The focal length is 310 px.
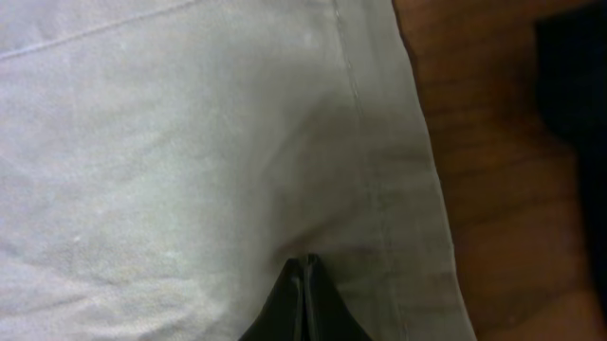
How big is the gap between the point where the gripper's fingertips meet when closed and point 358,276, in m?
0.018

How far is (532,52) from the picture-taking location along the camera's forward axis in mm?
89

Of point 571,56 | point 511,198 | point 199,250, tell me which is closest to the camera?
point 571,56

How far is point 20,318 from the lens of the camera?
0.125m

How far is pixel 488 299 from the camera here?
9.0cm

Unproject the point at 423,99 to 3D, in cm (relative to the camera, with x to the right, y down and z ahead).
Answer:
(3.8, -2.2, 9.6)

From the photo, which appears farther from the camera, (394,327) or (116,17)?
(116,17)

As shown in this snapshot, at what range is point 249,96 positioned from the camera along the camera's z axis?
0.109 meters

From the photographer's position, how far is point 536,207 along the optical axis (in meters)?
0.088

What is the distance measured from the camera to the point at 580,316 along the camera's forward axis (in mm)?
86

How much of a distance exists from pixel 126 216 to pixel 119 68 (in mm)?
58

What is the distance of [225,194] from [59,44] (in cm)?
9.6

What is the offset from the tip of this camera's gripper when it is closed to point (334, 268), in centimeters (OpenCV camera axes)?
(1.1, -0.3, 0.4)

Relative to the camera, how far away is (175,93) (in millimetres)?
114

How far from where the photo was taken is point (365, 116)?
0.100 m

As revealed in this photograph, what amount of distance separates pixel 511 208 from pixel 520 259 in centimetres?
1.5

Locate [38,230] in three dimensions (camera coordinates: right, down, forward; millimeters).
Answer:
(-108, 25, 126)

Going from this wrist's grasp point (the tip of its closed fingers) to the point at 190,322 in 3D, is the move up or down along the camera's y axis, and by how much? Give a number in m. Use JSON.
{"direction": "down", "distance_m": 0.021}

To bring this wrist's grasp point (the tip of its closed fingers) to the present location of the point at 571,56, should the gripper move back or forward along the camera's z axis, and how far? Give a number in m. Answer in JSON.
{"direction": "back", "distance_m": 0.025}

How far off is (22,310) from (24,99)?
0.087 m

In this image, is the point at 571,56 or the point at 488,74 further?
the point at 488,74

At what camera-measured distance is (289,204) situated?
104 mm

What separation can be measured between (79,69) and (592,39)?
16.4cm

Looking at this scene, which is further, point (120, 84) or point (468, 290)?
point (120, 84)

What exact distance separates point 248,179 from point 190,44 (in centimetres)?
5.5

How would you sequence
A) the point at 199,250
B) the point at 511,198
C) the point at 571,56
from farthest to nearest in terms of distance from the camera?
the point at 199,250
the point at 511,198
the point at 571,56

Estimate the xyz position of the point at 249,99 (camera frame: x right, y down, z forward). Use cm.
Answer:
(-1.8, -2.4, 10.9)
